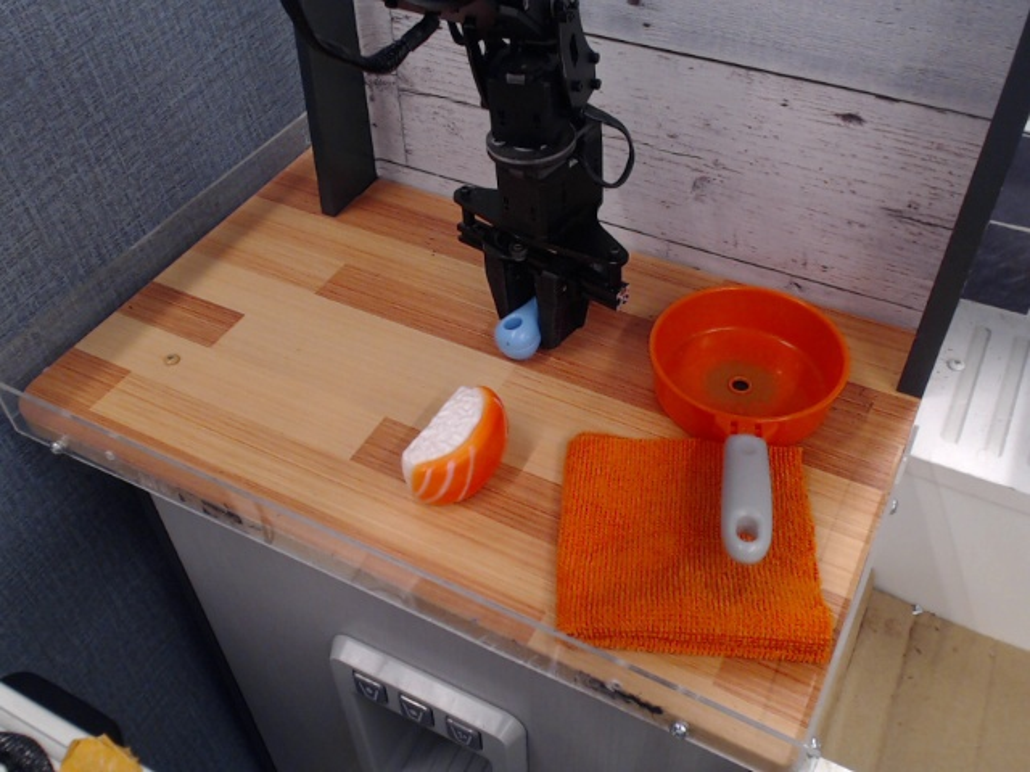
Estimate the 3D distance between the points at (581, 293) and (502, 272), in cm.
4.4
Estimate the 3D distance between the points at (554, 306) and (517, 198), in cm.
5.6
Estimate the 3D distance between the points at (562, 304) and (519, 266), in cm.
4.0
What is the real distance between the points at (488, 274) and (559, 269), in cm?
4.7
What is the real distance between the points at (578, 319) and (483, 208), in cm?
7.5
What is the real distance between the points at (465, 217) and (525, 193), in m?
0.063
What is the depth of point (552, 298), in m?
0.470
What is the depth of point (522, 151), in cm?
42.7
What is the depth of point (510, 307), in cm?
50.5
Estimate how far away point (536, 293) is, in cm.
51.9
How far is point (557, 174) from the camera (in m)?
0.439
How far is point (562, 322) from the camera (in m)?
0.479
